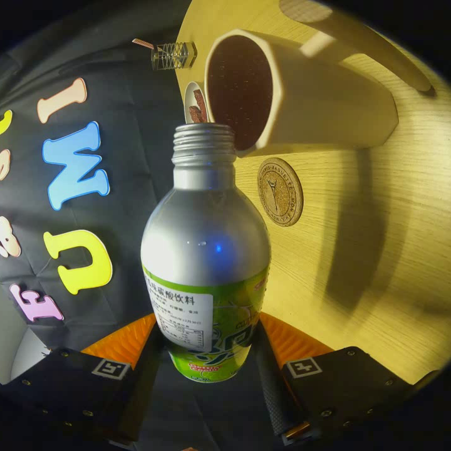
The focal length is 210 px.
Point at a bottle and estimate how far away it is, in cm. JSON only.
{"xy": [204, 238], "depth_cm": 7.7}
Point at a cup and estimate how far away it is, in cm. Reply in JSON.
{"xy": [290, 99], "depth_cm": 5.5}
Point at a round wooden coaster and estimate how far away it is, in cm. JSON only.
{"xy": [279, 182], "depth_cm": 24.0}
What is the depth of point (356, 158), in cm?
12.4
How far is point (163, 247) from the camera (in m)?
0.080
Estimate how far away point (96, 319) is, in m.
0.768
